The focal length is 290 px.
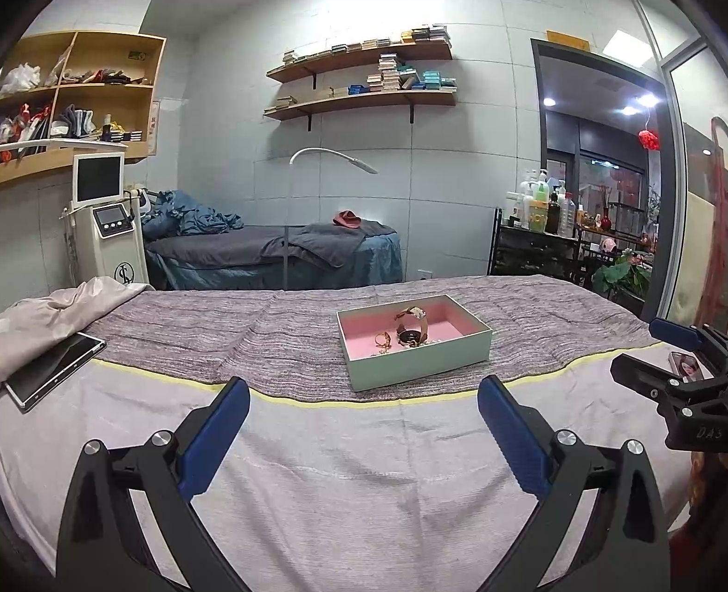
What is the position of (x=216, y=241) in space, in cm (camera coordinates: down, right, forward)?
(-29.8, -80.3, 138.7)

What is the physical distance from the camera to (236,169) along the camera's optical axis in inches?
76.35

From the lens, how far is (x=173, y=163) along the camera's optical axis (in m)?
2.166

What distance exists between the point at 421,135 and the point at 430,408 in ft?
4.994

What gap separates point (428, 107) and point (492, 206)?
66.7cm

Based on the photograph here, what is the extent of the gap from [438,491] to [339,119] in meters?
1.861

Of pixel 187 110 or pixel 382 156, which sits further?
pixel 187 110

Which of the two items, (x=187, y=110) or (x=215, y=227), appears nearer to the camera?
(x=215, y=227)

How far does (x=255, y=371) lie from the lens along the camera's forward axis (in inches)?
14.53

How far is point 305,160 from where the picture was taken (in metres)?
1.708

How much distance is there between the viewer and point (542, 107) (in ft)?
3.497

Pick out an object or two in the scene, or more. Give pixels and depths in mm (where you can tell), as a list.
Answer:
- crumpled pink sheet (43,316)
- tablet (54,363)
- pale green box (423,361): 348 mm
- watch (412,323)

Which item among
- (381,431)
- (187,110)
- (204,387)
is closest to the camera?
(381,431)

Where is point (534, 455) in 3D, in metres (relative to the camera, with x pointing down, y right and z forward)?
(0.045, 0.048, 0.060)

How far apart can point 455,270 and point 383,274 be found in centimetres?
55.4

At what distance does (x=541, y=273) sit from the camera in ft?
3.094

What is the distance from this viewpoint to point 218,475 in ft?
0.640

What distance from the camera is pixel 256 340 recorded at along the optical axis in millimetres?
450
